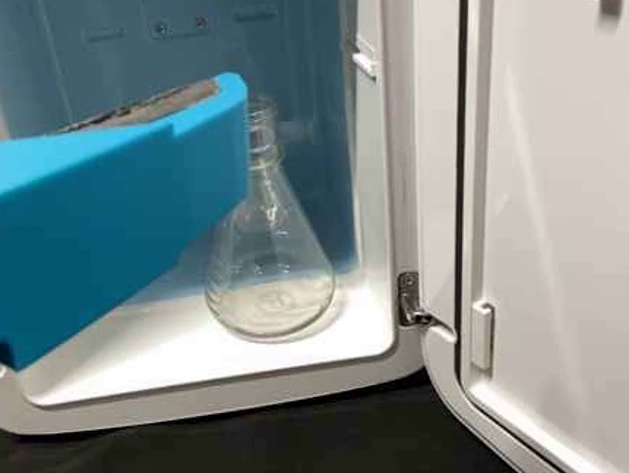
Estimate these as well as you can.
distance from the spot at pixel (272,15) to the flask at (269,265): 187 mm
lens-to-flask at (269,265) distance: 368 mm
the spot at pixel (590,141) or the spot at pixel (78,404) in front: the spot at pixel (590,141)
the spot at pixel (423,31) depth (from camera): 271 mm
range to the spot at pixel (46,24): 421 mm
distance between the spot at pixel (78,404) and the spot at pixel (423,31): 272 mm
